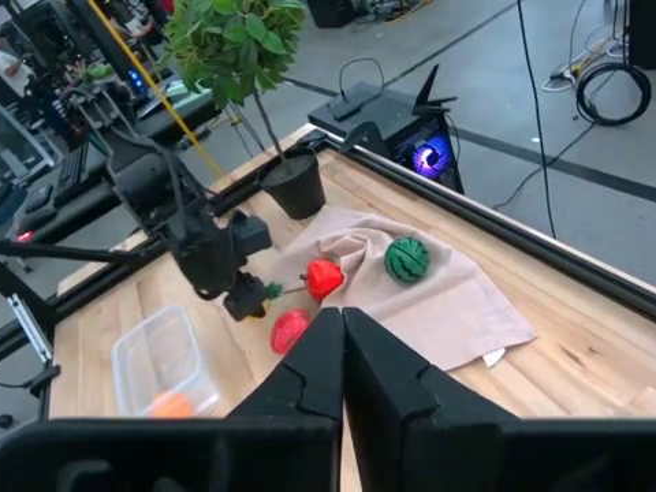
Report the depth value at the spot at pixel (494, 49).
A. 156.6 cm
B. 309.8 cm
B
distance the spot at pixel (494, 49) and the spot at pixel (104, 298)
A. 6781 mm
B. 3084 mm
B
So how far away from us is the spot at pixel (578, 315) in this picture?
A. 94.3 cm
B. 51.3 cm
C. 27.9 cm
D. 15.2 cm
B
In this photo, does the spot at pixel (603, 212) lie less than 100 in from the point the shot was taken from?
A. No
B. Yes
B
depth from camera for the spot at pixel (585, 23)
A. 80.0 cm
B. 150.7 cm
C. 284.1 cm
C
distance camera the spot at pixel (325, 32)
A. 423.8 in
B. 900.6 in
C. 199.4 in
C
